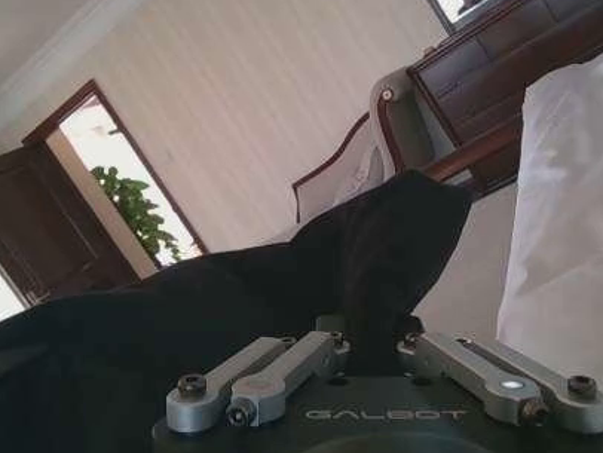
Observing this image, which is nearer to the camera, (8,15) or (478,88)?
(478,88)

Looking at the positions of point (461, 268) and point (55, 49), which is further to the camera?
point (55, 49)

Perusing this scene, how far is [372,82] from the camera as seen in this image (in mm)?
3507

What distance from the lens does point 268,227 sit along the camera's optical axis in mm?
4103

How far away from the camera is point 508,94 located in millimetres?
2834

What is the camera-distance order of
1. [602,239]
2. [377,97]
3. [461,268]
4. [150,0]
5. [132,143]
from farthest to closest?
[132,143] → [150,0] → [377,97] → [461,268] → [602,239]

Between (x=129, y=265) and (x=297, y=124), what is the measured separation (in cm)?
188.6

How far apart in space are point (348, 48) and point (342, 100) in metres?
0.323

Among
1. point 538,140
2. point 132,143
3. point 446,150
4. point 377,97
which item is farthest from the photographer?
point 132,143

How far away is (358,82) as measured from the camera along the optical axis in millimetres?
3543

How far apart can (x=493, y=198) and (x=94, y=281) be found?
360.4 cm

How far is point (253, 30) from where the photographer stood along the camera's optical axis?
3658mm

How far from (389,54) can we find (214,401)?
3.503 meters

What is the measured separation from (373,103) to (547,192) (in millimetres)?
2281

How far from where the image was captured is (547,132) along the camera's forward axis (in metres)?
0.923

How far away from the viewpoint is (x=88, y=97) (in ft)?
13.896

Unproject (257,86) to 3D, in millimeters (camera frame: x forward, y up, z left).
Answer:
(3778, 915, 283)

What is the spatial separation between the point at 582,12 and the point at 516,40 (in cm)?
32.2

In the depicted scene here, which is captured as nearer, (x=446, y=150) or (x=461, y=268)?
(x=461, y=268)

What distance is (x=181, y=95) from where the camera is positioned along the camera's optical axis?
3.987 metres

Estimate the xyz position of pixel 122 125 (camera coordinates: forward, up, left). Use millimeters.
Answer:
(4230, 732, 1282)

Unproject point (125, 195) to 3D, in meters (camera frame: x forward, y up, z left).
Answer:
(4.563, 0.246, 1.350)

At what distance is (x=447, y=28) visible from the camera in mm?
3198
